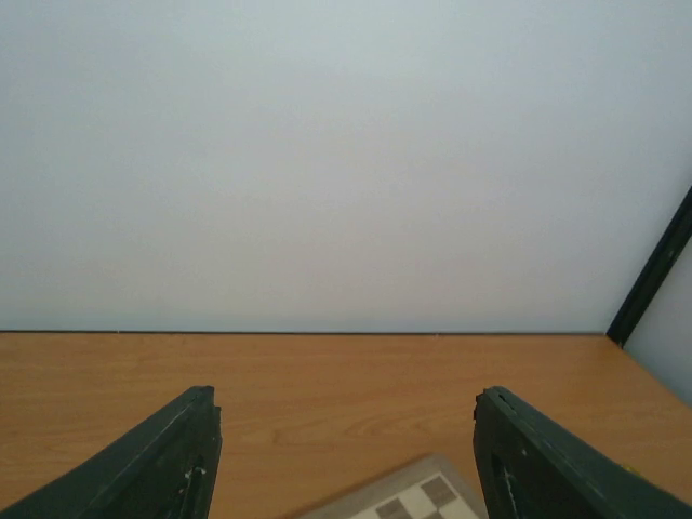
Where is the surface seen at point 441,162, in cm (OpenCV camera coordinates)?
(14.7, -14.5, 62.6)

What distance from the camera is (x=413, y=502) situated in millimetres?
439

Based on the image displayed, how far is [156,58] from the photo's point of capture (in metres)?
0.487

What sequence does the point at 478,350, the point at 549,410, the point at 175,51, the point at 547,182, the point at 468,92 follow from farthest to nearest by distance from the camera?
the point at 478,350 → the point at 547,182 → the point at 549,410 → the point at 468,92 → the point at 175,51

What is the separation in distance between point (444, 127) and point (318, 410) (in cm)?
42.9

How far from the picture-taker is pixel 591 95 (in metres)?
0.623

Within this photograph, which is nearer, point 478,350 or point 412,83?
point 412,83

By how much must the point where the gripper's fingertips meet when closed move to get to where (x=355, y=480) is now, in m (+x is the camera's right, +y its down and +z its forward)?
(0.013, 0.214, 0.381)

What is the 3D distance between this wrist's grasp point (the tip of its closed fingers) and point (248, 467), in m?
0.434

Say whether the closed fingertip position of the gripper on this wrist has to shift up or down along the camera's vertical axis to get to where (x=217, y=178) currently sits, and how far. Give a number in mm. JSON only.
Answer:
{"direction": "up", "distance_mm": 145}

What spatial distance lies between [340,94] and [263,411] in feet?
1.382

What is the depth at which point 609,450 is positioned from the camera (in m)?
0.579

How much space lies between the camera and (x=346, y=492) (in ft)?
1.513

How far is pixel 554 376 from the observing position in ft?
2.316

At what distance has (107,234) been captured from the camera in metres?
0.575

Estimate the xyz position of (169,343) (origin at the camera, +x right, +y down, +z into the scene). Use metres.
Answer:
(-0.256, 0.122, 0.623)

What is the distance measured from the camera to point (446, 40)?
542 millimetres

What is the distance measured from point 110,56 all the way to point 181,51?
7.8 centimetres

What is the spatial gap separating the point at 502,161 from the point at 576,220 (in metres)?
0.201

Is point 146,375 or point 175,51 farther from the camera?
point 146,375

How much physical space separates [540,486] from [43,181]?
2.065ft

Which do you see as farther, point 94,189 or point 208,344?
point 208,344

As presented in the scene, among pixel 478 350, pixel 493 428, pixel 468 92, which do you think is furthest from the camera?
pixel 478 350

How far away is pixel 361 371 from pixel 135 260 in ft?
1.206

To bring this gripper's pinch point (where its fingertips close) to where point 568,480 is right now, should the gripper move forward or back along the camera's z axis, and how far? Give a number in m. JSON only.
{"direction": "back", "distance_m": 0.038}

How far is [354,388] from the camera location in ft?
1.984

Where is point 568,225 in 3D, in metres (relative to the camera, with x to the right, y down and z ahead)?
(0.394, -0.062, 0.733)
